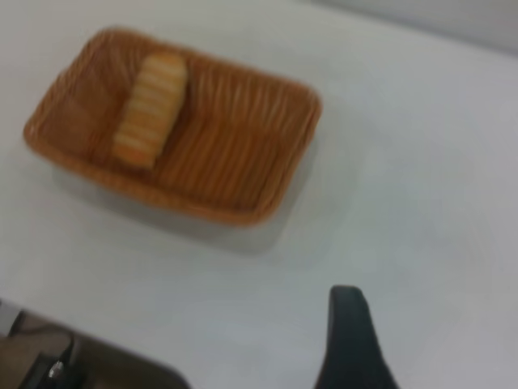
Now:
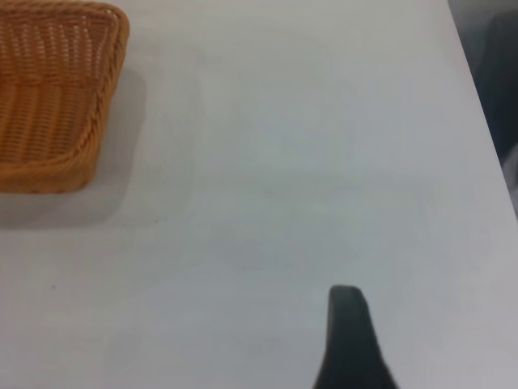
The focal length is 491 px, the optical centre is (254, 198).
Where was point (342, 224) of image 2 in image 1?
[458, 326]
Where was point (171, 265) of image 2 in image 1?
[301, 315]
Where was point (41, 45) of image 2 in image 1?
[247, 102]
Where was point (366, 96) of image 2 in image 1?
out of view
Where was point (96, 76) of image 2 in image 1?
[282, 134]
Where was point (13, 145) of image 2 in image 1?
[206, 177]
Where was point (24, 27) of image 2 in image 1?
[239, 85]
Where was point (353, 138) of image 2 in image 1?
[493, 247]
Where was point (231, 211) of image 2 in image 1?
[361, 283]
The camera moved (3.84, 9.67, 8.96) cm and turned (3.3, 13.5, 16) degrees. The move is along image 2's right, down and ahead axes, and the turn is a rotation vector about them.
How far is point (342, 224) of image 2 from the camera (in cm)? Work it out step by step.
Same point in image 1: (458, 326)
Lens distortion: small
With the camera's turn undone = (458, 326) rotated by (-3.3, -13.5, -16) degrees = (364, 303)
Parallax in y = 303 - 224 = 79 px
Pixels from centre = 303 - 198 = 105 px
Depth = (focal length * move down - pixels from centre * move ahead) / parallax = (491 * 9.67 - 105 * 8.96) / 79 = (4747.97 - 940.8) / 79 = 3807.17 / 79 = 48.2 cm
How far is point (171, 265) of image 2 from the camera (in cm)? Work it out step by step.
Same point in image 1: (301, 315)
Lens distortion: small
With the camera's turn undone = (301, 315) rotated by (-3.3, -13.5, -16) degrees = (221, 343)
Parallax in y = 343 - 265 = 78 px
Pixels from centre = 343 - 198 = 145 px
Depth = (focal length * move down - pixels from centre * move ahead) / parallax = (491 * 9.67 - 145 * 8.96) / 78 = (4747.97 - 1299.2) / 78 = 3448.77 / 78 = 44.2 cm
